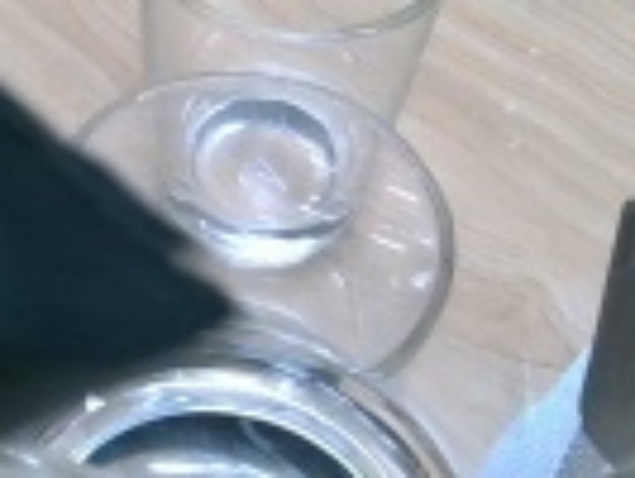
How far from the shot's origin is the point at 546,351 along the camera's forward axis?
103 millimetres

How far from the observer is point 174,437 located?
0.439ft

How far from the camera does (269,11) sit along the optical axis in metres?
0.097

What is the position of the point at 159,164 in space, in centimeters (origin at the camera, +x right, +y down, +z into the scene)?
(-1.6, -0.8, 10.4)

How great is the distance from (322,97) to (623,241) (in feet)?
0.100

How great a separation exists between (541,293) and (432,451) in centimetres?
2.9

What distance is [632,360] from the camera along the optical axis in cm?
8.9

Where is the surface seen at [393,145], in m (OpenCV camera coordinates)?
(0.007, -0.009, 0.105)

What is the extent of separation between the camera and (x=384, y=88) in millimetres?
101

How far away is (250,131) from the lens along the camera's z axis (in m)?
0.104

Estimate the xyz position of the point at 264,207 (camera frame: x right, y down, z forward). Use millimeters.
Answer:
(-6, -3, 110)

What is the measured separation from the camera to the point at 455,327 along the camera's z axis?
11.3 centimetres

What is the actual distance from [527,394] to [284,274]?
29 millimetres

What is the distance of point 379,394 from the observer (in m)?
0.125

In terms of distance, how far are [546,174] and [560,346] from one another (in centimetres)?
1.6

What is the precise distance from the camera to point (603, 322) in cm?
9.4

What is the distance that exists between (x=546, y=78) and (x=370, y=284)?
0.034 meters
